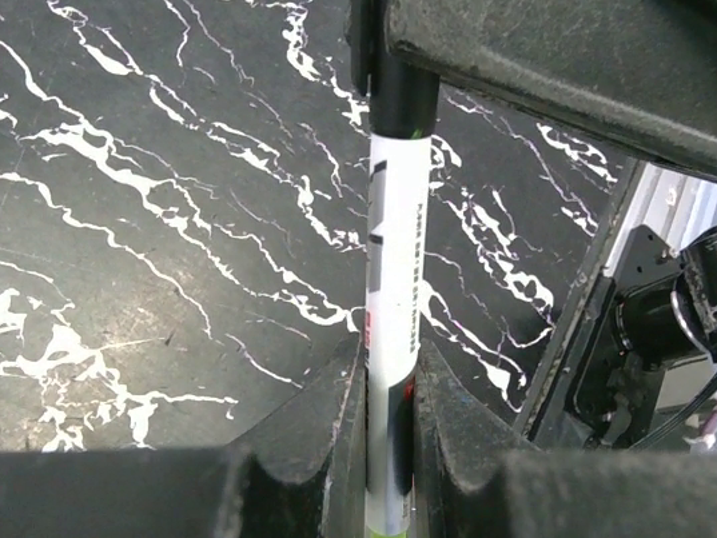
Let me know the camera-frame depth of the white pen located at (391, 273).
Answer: around 9.9 cm
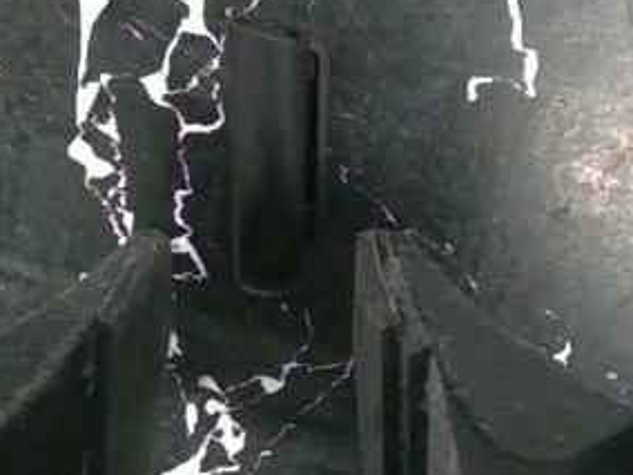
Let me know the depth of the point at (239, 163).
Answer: around 15.0 cm
